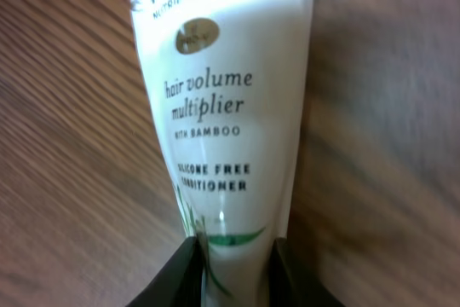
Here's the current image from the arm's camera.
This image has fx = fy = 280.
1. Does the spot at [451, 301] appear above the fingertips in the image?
no
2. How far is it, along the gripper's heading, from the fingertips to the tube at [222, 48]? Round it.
around 2 cm
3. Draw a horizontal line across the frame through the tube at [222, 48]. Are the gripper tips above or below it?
below
